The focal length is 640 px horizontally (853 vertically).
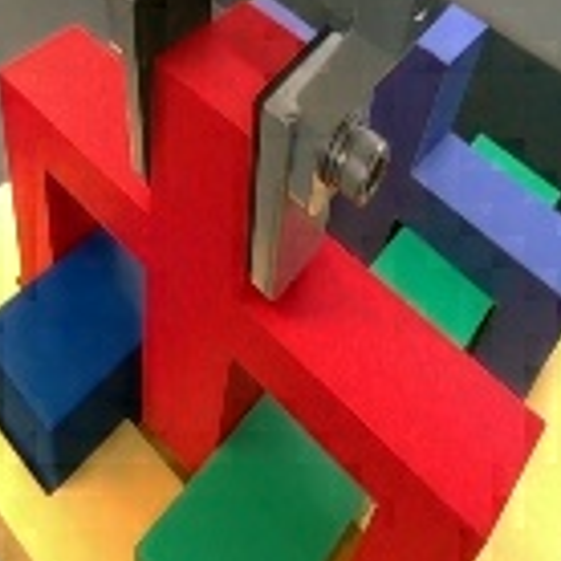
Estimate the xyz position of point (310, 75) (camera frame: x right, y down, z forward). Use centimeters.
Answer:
(0.5, -2.7, 11.7)

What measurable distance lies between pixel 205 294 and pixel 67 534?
78 millimetres

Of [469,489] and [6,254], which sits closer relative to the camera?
[469,489]

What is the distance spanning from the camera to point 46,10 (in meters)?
0.414

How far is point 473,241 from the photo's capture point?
22.8 centimetres

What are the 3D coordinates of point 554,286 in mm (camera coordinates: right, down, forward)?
(87, 2, 217)

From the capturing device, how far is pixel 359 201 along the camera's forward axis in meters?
0.117

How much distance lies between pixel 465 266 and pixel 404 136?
4.0 centimetres

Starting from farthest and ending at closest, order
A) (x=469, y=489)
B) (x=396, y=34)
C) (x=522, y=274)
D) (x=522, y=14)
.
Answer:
(x=522, y=274) > (x=469, y=489) > (x=396, y=34) > (x=522, y=14)

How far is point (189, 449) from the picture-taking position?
192mm

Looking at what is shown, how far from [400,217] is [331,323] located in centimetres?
10.4

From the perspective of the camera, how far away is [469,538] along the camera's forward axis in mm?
127

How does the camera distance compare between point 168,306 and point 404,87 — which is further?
point 404,87

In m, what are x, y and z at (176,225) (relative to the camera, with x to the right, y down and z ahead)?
(-0.025, -0.010, 0.149)

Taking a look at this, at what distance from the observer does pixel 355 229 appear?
26.0 centimetres

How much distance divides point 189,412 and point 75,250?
0.061 metres

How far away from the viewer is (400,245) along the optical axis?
238 millimetres

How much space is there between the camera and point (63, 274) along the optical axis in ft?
0.651

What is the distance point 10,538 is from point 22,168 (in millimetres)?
88

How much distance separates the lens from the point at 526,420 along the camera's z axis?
143 mm

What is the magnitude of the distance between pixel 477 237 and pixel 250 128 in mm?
125

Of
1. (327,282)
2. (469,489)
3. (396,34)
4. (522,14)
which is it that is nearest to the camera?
(522,14)
